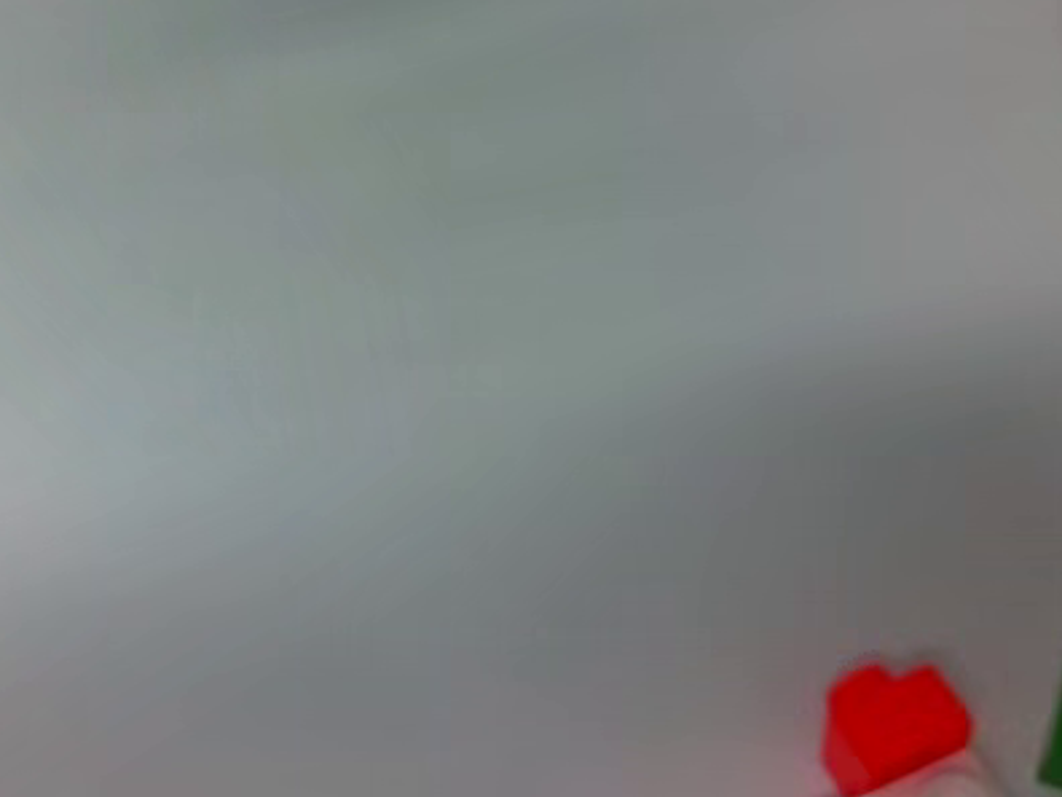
Query: One statement says the red block located at (894, 720) is right of the image centre; another says it is left. Which should be rejected, the second or the first?
Result: the second
Query: Want the red block located at (894, 720) closer to the image centre? Push it from which side, right or left?
Result: right
